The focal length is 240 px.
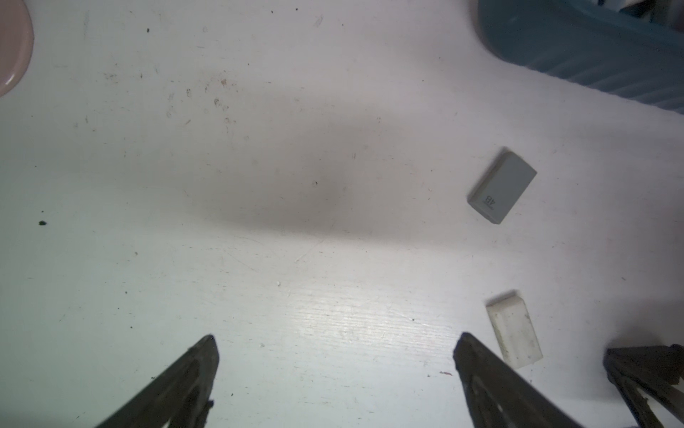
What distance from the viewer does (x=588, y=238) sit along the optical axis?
0.182m

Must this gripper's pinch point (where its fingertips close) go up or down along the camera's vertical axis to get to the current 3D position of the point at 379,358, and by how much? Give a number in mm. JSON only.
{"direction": "down", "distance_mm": 57}

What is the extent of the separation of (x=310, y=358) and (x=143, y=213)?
16.5cm

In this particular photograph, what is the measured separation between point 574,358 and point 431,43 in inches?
9.88

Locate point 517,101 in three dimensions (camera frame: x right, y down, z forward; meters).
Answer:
(0.133, -0.076, 0.178)

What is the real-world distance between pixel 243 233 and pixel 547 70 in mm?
245

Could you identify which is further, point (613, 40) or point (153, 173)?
point (153, 173)

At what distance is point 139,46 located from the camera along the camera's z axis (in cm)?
17.7

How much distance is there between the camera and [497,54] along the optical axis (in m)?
0.173

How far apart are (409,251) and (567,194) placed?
12.6 centimetres

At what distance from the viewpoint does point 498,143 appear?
179 mm

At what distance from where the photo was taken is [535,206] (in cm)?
18.1

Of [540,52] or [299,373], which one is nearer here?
[540,52]

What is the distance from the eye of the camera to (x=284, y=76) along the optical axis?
0.178m

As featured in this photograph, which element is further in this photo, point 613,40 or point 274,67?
point 274,67

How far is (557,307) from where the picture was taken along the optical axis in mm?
184

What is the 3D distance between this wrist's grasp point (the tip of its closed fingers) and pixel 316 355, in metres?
0.108

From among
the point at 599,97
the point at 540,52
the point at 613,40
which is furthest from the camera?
the point at 599,97

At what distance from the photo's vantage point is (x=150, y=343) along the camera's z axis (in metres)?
0.186

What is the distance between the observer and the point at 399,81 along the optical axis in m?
0.177

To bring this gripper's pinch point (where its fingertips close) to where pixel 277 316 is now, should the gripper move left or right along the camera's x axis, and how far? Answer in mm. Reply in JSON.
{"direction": "left", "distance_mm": 47}

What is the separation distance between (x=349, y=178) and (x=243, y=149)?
0.082 metres

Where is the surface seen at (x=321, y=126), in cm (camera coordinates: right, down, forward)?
(-1.2, -5.9, 17.9)

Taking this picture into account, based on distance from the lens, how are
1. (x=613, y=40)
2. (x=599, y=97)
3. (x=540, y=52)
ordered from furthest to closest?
(x=599, y=97), (x=540, y=52), (x=613, y=40)

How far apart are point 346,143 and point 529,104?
138 mm

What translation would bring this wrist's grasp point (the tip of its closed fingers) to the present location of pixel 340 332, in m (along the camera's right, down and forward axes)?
(0.001, 0.037, 0.090)

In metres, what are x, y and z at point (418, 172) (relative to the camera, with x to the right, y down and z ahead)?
(0.060, -0.027, 0.180)
